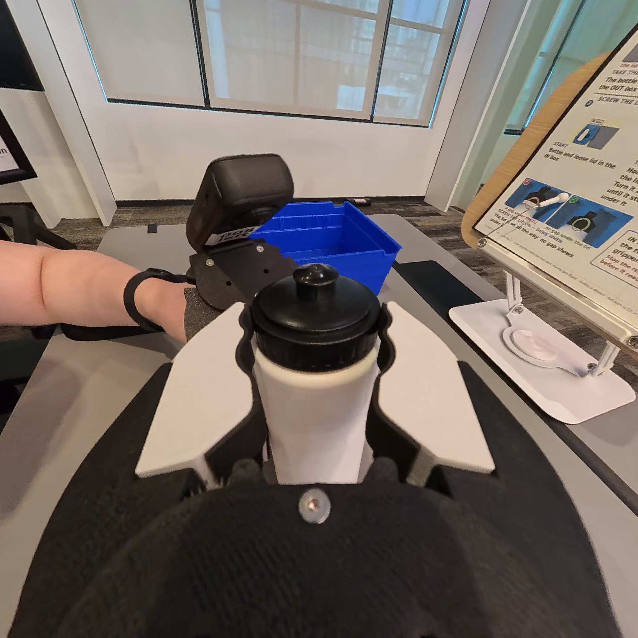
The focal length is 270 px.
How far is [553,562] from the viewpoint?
47 mm

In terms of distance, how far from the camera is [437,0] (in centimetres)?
229.4

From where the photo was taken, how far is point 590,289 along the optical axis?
0.279 meters

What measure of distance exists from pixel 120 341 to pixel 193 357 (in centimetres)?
35.6

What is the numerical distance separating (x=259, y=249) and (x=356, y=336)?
0.132m

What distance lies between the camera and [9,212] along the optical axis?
3.757 feet

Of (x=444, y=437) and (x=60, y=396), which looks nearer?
(x=444, y=437)

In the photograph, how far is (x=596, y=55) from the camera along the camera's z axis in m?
3.050

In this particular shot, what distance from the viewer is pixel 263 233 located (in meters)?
0.534

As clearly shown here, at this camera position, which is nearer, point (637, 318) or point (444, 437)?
point (444, 437)

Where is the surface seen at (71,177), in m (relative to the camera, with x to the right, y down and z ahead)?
(-1.871, -1.071, 2.027)

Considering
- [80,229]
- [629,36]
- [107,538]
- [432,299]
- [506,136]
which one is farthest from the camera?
[506,136]

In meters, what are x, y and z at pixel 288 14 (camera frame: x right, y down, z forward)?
(-0.231, -2.340, 2.059)

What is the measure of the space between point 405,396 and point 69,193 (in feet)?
9.760

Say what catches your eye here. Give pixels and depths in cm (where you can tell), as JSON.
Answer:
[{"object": "instruction board", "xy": [569, 172], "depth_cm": 31.0}, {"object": "windows", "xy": [311, 52]}]

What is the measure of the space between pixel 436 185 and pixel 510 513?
380.0 centimetres

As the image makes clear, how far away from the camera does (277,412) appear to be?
14.5cm

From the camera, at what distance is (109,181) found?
7.472 feet
